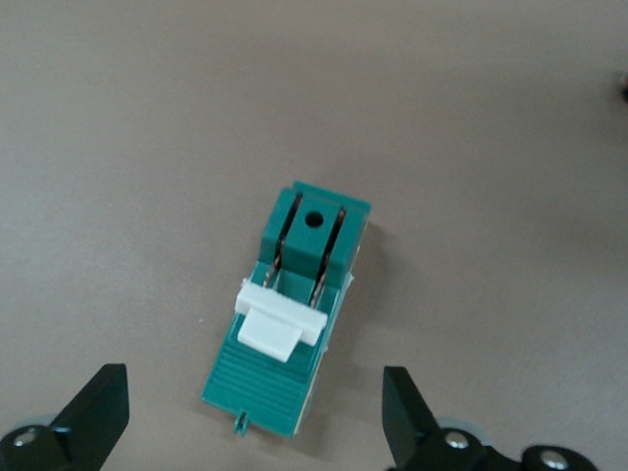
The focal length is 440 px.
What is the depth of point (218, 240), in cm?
25.6
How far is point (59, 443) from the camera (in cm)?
11.1
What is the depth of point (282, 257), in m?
0.21
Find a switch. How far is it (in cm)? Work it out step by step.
Pixel: (302, 277)
Edges: (241, 434), (329, 190)
Apparent size = √((329 - 241)² + (434 - 190)²) = 259 px
True size ≈ 11.7 cm
Depth = focal length × true size / apparent size = 440 × 11.7 / 259 = 19.9 cm
